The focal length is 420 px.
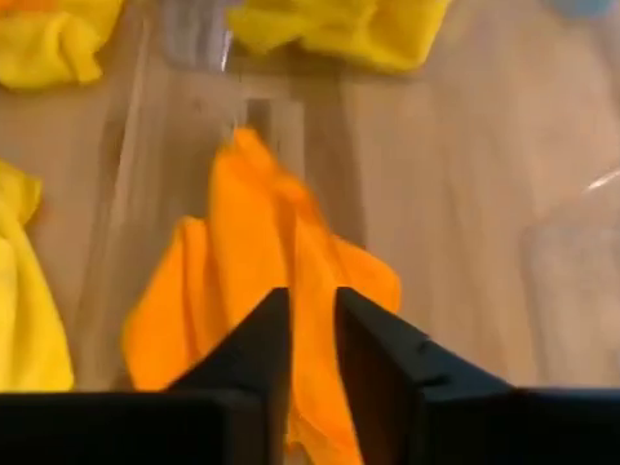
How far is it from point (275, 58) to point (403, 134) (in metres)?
0.12

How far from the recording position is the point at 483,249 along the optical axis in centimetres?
30.9

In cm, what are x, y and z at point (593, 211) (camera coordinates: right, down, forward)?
(21.5, -1.6, 33.5)

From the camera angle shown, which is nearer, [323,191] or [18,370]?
[18,370]

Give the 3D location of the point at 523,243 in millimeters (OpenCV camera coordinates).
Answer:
(154, 8, 315)

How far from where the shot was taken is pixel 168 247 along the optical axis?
0.27 meters

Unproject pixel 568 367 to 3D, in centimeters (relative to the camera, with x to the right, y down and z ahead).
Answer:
(16.9, 8.8, 28.6)

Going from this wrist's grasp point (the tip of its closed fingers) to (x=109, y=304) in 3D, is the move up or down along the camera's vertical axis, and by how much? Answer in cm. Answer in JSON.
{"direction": "down", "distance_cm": 2.6}

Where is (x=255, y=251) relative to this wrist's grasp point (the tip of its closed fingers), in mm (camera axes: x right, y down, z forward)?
(-35, -8, 144)

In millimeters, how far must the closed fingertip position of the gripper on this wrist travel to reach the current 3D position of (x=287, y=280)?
141

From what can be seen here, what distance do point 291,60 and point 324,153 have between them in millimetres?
91

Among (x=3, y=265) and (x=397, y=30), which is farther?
(x=397, y=30)

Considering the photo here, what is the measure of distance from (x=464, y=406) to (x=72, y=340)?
0.843 feet

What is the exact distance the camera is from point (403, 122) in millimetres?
340

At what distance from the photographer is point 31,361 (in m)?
0.21

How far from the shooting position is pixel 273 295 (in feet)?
0.33

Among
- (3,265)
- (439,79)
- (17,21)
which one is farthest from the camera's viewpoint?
(439,79)

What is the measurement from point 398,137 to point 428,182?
0.141 feet

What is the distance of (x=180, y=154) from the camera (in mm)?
300

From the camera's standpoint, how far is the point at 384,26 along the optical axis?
1.087 feet

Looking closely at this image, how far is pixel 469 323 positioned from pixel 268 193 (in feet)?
0.52

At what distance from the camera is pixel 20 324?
0.22 metres

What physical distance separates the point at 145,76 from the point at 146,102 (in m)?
0.03

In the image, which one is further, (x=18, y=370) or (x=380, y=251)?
(x=380, y=251)

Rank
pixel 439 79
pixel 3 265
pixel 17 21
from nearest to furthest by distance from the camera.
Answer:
pixel 3 265 < pixel 17 21 < pixel 439 79

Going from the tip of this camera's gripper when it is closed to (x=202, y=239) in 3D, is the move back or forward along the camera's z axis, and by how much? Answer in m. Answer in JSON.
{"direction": "forward", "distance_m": 0.142}

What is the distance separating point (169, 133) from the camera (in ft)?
1.00
